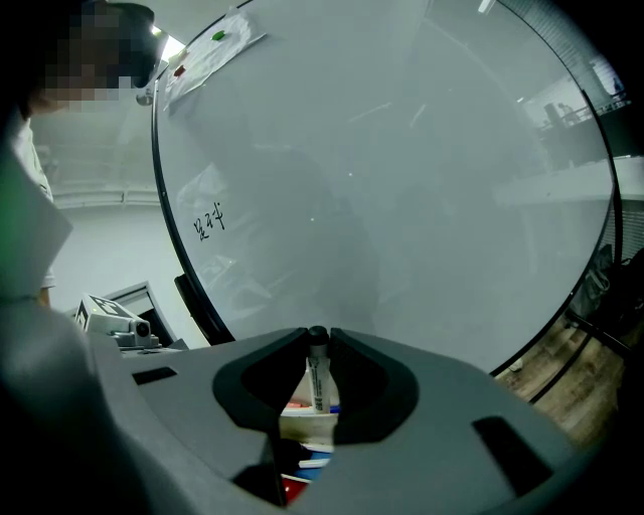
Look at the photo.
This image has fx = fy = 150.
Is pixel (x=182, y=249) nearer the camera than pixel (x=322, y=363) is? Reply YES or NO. NO
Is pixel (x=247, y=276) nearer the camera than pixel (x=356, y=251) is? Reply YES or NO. NO
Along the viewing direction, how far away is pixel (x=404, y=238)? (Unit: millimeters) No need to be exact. 107 millimetres
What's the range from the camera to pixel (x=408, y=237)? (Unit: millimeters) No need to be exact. 106 millimetres
